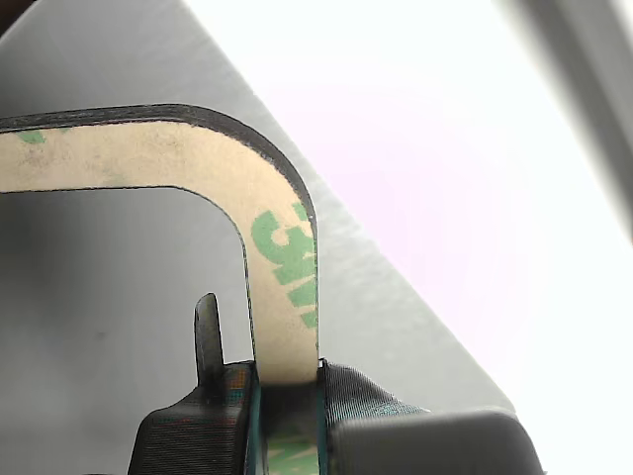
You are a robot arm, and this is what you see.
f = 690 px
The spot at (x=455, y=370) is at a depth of 26.0 centimetres.
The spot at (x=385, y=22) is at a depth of 19.8 centimetres.
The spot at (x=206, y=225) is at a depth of 21.5 centimetres.
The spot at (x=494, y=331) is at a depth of 25.6 centimetres.
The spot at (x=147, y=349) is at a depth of 23.1 centimetres.
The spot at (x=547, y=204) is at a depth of 23.7 centimetres.
